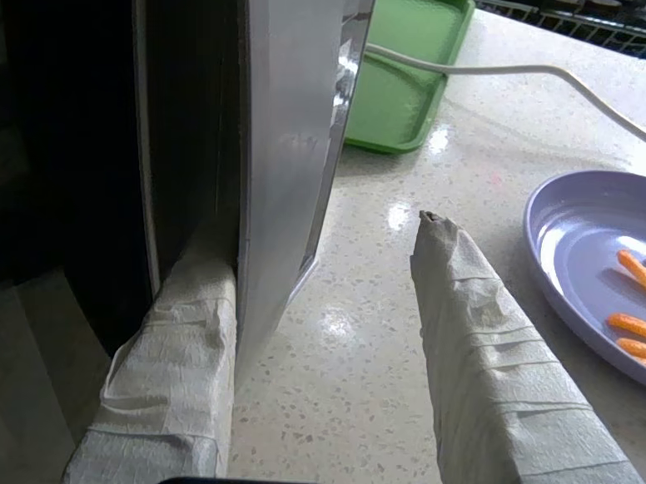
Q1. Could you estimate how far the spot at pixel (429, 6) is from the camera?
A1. About 63.0 cm.

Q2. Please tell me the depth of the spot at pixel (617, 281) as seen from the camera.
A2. Estimated at 35.3 cm.

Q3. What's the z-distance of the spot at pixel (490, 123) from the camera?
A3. 46.9 cm from the camera.

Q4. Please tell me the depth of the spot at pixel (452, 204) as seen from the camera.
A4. It's 37.8 cm away.

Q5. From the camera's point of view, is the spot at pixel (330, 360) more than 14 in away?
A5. nope

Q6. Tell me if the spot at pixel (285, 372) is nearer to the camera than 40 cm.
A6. yep

